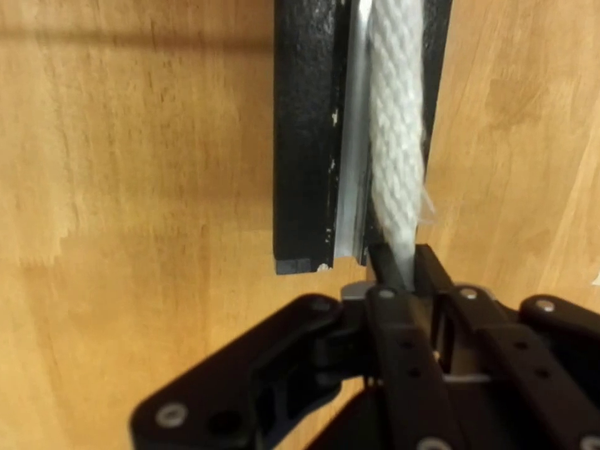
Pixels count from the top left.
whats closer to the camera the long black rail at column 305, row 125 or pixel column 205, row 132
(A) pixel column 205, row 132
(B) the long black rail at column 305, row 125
B
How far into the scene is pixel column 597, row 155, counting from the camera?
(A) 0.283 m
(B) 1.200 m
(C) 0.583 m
A
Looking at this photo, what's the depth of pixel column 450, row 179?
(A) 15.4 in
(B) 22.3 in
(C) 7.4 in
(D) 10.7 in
D
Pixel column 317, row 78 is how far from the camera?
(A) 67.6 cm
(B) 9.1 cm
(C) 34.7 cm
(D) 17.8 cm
D
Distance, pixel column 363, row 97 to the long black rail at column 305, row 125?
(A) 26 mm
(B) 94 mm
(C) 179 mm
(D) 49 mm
A
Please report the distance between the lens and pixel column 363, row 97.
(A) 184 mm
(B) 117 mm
A
